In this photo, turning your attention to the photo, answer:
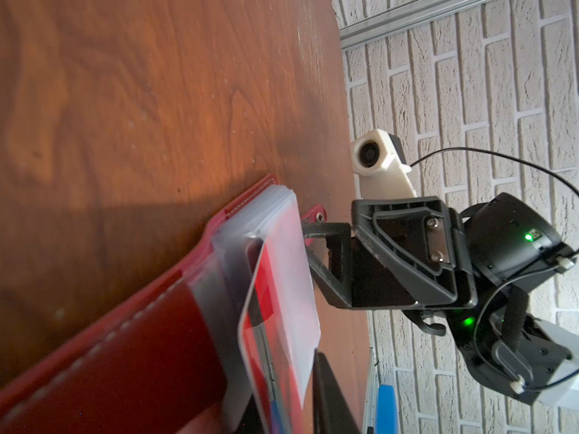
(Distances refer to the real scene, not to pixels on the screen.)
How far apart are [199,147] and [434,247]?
0.15 metres

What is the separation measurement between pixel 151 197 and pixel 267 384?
6.4 cm

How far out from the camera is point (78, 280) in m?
0.06

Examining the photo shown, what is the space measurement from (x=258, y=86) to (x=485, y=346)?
10.60 inches

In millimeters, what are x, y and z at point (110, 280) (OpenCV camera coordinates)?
(-45, 15, 62)

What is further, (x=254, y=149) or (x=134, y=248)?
(x=254, y=149)

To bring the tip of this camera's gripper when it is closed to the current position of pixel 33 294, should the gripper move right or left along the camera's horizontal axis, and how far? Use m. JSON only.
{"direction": "left", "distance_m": 0.052}

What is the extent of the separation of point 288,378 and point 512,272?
0.695ft

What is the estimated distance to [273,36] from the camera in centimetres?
18.2

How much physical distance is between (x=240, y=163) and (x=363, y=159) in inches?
5.27

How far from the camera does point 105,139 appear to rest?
0.07 meters

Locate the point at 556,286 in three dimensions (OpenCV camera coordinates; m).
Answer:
(0.556, 0.134, 0.479)

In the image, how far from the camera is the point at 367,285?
188 millimetres

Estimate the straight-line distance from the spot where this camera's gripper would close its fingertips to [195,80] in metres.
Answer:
0.11

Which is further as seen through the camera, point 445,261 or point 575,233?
point 575,233

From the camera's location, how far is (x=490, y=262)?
19.6 centimetres

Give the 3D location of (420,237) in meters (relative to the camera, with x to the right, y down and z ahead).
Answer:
(0.086, 0.013, 0.157)

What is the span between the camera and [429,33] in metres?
0.55

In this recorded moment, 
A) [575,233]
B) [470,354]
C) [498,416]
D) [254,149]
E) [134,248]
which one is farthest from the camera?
[498,416]

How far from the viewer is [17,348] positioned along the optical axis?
46 millimetres

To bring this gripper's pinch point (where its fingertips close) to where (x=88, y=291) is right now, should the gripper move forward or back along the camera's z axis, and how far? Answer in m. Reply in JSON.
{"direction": "back", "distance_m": 0.035}

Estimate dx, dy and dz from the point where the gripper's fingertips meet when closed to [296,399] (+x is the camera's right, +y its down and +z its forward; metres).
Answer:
(0.001, 0.015, 0.004)

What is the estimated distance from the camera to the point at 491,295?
0.20 m

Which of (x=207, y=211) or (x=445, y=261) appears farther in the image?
(x=445, y=261)

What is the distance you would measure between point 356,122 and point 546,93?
1.210 feet

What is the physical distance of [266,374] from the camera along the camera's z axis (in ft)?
0.25

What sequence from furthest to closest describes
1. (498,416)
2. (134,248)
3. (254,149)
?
(498,416) → (254,149) → (134,248)
